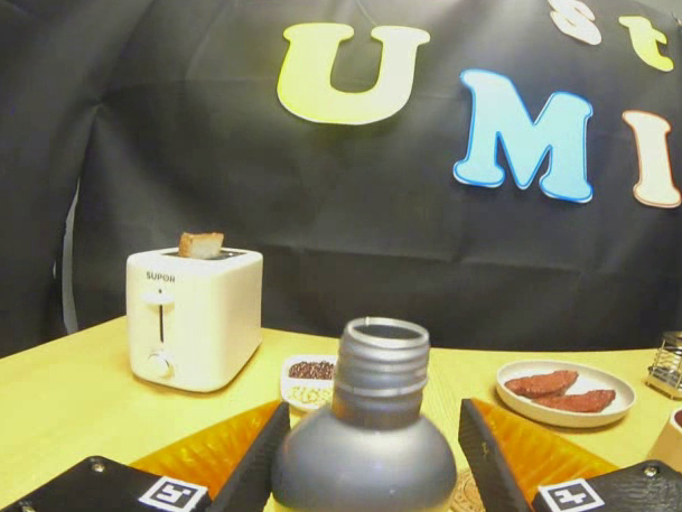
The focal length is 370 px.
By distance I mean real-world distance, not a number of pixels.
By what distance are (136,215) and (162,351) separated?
0.478 m

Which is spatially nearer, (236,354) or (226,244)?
(236,354)

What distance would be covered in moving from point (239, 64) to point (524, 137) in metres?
0.637

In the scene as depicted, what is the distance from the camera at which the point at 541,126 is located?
652 mm

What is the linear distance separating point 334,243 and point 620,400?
558 millimetres

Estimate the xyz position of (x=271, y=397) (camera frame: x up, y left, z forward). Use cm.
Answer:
(-17.9, 8.1, 37.8)

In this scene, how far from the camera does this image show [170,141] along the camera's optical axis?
2.261 ft

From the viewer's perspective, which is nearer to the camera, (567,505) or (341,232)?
(567,505)

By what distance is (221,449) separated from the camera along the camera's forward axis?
0.345 feet

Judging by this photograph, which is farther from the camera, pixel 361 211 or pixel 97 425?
pixel 361 211

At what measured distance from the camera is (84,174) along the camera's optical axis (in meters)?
0.701

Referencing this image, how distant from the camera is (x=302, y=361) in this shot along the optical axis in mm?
466

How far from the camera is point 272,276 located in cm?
69.1

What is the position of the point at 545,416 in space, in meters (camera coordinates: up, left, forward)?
(-0.203, -0.220, 0.321)

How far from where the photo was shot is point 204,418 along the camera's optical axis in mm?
316

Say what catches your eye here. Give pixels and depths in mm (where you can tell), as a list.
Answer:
- round woven coaster [469, 500]
- white toaster [193, 320]: 347 mm
- uncapped bottle [363, 489]: 88 mm
- wire basket [680, 363]
- wooden table [25, 416]

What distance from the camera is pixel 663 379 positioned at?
0.352 m

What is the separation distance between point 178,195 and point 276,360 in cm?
43.7
